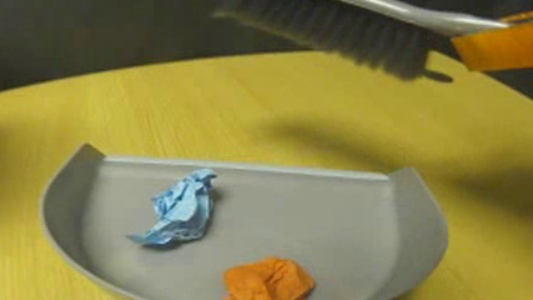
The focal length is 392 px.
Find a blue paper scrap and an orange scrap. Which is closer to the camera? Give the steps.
Blue paper scrap: at (179, 208), depth ≈ 20.7 cm
Orange scrap: at (264, 291), depth ≈ 16.9 cm
Depths: 16.9 < 20.7
Closer to the camera: orange scrap
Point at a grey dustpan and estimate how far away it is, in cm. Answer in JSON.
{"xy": [329, 216], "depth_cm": 22.6}
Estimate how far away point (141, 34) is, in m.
0.453
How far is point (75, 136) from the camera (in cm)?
32.9
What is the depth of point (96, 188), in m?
0.230
